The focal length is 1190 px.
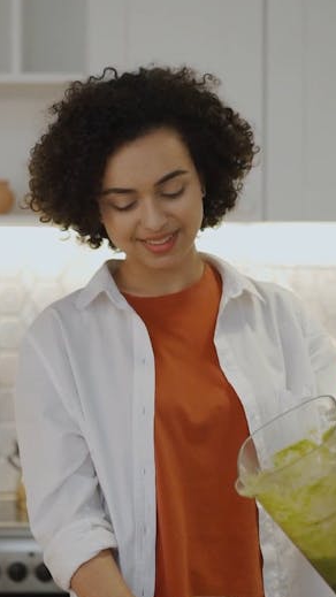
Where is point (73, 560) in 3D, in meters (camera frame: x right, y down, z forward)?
(-0.13, 0.37, 1.70)

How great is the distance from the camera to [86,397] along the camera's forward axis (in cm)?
185

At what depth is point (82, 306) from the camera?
1926 millimetres

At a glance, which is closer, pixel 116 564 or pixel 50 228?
pixel 116 564

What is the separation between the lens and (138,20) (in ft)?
10.1

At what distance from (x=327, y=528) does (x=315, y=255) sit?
6.94ft

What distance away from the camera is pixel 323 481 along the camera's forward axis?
4.52 feet

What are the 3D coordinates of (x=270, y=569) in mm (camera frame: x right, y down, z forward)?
(157, 412, 1823)

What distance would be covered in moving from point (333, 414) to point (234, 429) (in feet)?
1.45

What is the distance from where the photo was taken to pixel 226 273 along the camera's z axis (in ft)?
6.55

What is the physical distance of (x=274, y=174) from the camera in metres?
3.07

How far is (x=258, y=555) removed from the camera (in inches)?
72.0

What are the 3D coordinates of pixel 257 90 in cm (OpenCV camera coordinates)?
(23, -54, 308)

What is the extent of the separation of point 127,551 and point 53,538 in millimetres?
128

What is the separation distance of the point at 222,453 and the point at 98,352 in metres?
0.26

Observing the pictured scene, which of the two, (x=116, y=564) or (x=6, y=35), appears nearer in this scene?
(x=116, y=564)

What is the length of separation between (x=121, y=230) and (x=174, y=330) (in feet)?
0.65

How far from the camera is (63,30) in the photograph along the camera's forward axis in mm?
3444

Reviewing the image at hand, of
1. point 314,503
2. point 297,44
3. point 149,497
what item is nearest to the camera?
point 314,503

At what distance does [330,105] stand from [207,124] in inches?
47.2

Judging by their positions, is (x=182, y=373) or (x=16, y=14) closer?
(x=182, y=373)

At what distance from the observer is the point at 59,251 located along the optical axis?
346 centimetres

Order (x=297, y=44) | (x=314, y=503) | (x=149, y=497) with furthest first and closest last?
(x=297, y=44)
(x=149, y=497)
(x=314, y=503)
